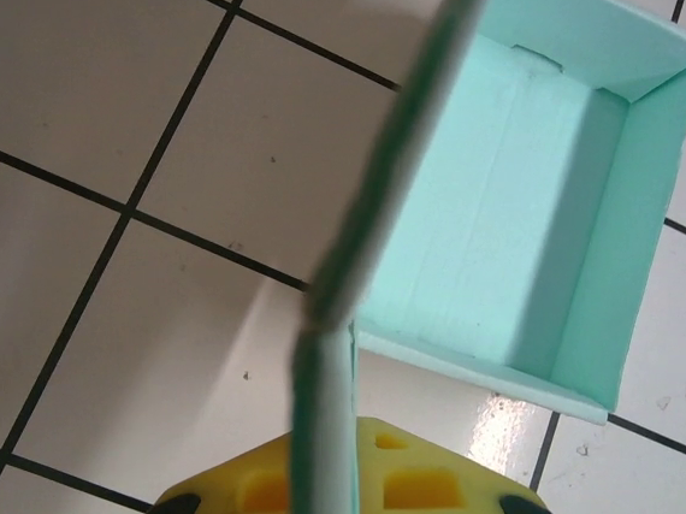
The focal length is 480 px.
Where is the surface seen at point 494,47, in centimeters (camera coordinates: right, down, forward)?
(6.9, -9.5, 21.9)

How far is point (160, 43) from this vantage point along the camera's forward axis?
0.659 ft

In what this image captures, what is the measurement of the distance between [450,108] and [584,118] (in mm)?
65

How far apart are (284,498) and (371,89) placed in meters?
0.185

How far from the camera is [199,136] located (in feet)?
0.649

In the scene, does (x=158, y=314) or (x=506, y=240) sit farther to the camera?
(x=506, y=240)

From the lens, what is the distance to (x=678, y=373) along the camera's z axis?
0.725 ft

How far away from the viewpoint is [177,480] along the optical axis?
176 mm

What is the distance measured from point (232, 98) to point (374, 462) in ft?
0.565

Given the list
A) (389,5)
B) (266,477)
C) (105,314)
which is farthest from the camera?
(389,5)

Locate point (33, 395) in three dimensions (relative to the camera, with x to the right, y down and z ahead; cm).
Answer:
(-11.5, 5.1, 17.2)

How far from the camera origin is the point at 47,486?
16.8 centimetres

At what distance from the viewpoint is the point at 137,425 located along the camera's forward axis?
177mm

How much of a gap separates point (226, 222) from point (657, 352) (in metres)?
0.205

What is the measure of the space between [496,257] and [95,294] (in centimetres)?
16.5

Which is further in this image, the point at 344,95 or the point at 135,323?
the point at 344,95

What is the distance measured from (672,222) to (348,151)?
164mm

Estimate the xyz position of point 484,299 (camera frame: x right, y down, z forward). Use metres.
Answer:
(0.061, 0.018, 0.205)

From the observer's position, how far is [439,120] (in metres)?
0.212

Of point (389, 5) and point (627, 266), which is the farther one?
point (389, 5)

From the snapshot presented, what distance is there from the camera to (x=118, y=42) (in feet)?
0.649

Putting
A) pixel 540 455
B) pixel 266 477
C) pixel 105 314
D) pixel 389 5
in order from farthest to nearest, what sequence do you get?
1. pixel 389 5
2. pixel 540 455
3. pixel 105 314
4. pixel 266 477

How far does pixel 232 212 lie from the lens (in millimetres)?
196
